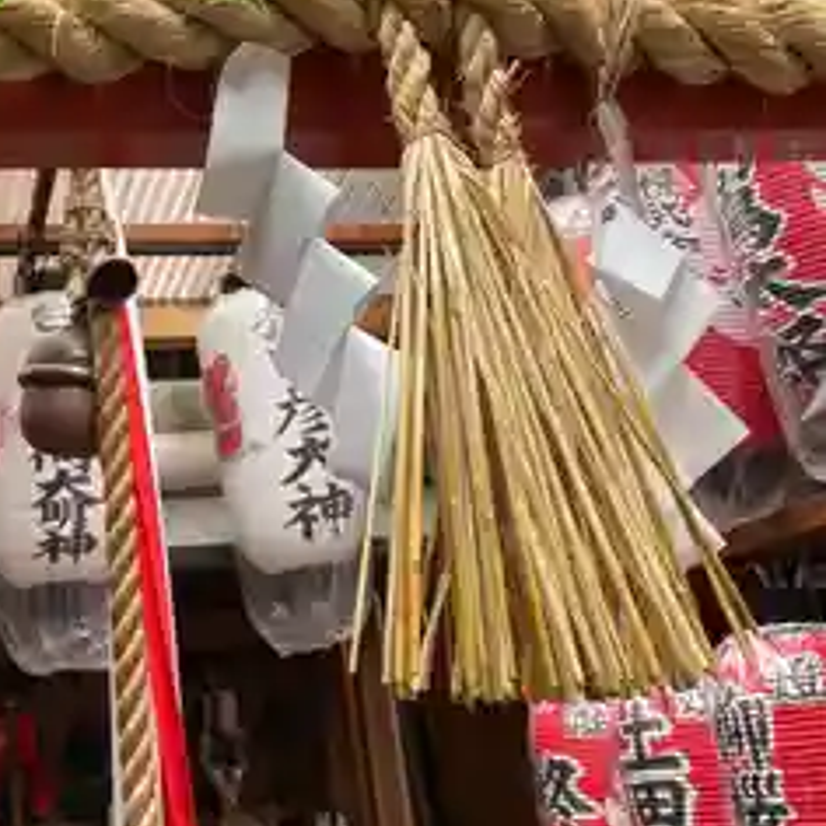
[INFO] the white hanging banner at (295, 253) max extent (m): 0.31
